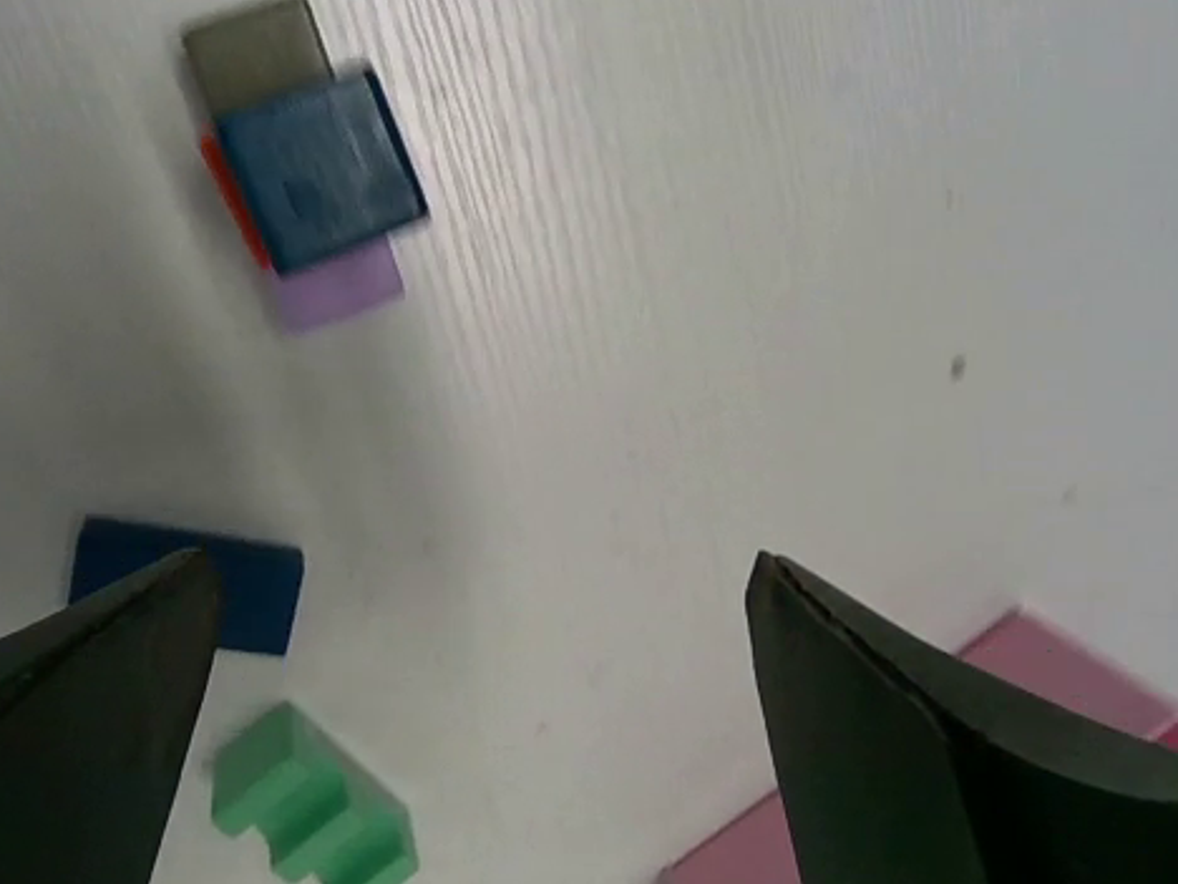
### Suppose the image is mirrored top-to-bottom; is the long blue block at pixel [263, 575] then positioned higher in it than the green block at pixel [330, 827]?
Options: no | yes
no

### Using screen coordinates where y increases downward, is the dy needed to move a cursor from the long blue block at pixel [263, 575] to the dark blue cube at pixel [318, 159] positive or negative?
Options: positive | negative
negative

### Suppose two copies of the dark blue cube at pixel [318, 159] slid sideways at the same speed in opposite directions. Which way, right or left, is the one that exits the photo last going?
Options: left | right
right

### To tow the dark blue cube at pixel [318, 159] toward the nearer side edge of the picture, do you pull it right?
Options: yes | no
no

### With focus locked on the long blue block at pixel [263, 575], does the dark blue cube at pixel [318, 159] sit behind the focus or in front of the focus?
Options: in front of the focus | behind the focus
in front of the focus

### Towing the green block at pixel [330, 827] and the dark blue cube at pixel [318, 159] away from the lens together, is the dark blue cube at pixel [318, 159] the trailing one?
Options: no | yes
yes

